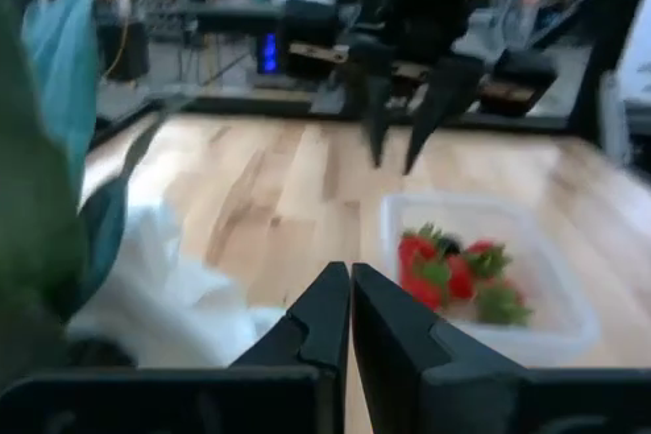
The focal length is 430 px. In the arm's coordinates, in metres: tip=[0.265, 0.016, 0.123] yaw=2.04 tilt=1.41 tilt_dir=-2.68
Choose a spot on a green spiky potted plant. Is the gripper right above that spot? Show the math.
Green spiky potted plant: at (0, 255)
Spot straight below the gripper: below the picture
Gap right in the picture ≈ -0.090 m
Gap up in the picture ≈ 0.002 m
Picture right, in the arm's axes = (cos(yaw), sin(yaw)) = (cos(2.04), sin(2.04)) = (-0.452, 0.892)
Picture up, in the arm's axes = (-sin(yaw), cos(yaw)) = (-0.892, -0.452)
Move = gap right × picture right + gap up × picture up = -0.090 × (-0.452, 0.892) + 0.002 × (-0.892, -0.452) = (0.039, -0.081) m
New position = tip + move = (0.265, 0.016) + (0.039, -0.081) = (0.304, -0.065) m
Length of the move = √(0.039² + (-0.081)²) = 0.090 m
Lined up (within 0.02 m)? 0.090 ≥ 0.02, so no
